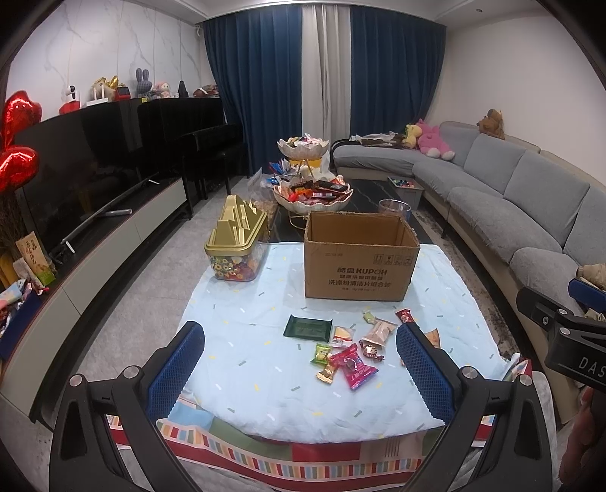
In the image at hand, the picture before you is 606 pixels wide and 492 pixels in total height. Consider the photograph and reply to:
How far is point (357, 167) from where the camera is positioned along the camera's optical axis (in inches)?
78.77

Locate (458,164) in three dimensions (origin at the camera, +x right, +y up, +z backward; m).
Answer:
(1.634, 0.951, -1.851)

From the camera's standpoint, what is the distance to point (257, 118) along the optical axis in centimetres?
240.2

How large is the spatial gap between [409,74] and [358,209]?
8.332 ft

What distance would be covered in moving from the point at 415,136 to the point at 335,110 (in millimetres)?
1014

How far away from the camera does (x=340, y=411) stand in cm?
31.1

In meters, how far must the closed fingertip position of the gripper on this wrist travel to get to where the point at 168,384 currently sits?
0.081

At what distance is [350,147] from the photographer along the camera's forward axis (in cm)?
203.4

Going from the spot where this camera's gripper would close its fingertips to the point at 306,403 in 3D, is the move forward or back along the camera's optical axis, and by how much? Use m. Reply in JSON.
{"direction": "forward", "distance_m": 0.197}

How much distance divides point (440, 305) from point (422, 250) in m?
0.231

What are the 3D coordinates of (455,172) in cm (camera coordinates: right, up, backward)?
(135.2, 74.0, -159.3)

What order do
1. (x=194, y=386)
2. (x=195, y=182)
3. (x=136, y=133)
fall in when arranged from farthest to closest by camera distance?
(x=195, y=182)
(x=136, y=133)
(x=194, y=386)

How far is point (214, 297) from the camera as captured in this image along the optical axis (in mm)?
532

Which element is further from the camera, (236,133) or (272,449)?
(236,133)

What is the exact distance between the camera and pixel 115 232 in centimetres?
98.5

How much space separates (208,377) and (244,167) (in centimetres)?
275.2

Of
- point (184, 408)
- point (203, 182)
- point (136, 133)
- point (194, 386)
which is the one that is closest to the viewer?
point (184, 408)

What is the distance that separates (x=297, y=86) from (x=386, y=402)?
2.893 meters

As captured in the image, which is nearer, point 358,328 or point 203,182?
point 358,328

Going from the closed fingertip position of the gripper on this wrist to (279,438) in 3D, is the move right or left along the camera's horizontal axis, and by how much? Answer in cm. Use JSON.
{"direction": "left", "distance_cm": 3.2}

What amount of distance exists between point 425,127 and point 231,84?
2.397 meters

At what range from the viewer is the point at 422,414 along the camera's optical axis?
0.283 m

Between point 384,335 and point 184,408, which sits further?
point 384,335

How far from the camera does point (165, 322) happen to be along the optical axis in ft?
3.184

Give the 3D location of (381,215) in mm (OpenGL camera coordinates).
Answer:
(199, 101, -541)

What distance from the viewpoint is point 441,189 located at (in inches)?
54.52

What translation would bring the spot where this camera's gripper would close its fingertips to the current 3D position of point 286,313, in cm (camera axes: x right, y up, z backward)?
(-2.9, -8.7, -36.4)
